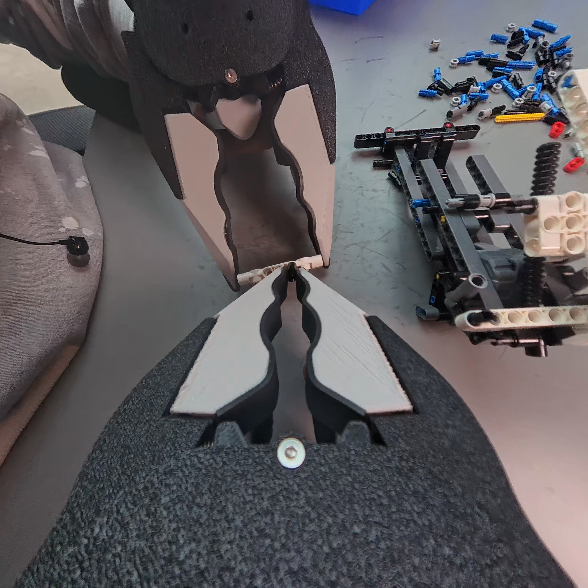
[INFO] real distance point (386, 89) to point (46, 268): 0.33 m
[INFO] farther of point (202, 19) and point (121, 133): Point (121, 133)
[INFO] closest between point (46, 268) and point (387, 382): Point (387, 382)
[INFO] farther of point (241, 140) and point (386, 89): Point (386, 89)
[INFO] line length point (387, 382) to point (121, 133): 0.33 m
